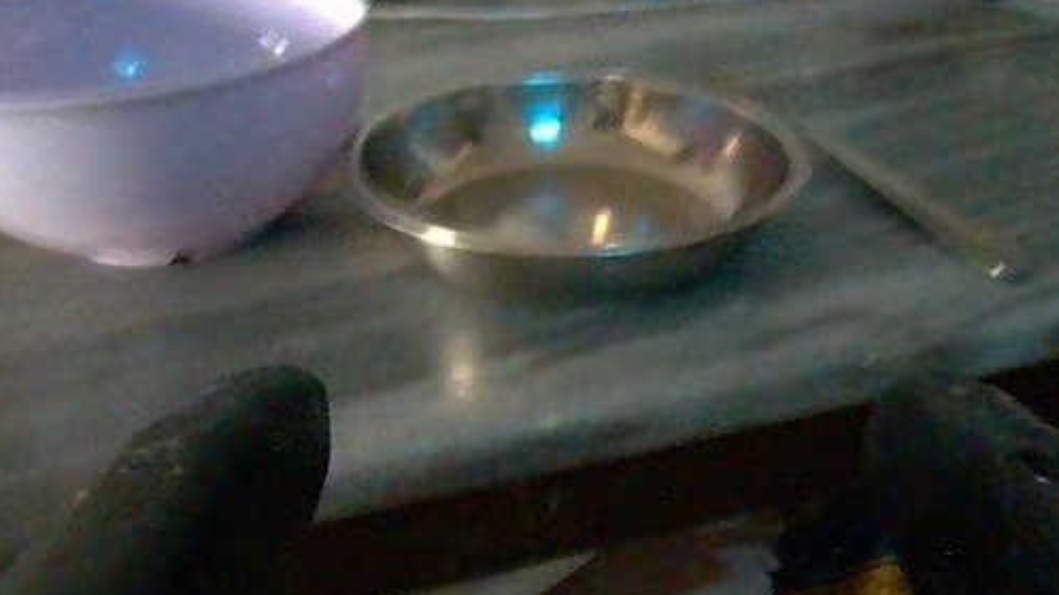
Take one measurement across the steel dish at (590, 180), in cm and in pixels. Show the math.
Physical size ≈ 13.3 cm
Opposite edges: (356, 192), (806, 169)
Size in the image = √((806 − 356)² + (192 − 169)²) = 451 px
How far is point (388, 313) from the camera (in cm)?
25.2
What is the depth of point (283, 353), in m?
0.24
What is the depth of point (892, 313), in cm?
24.9
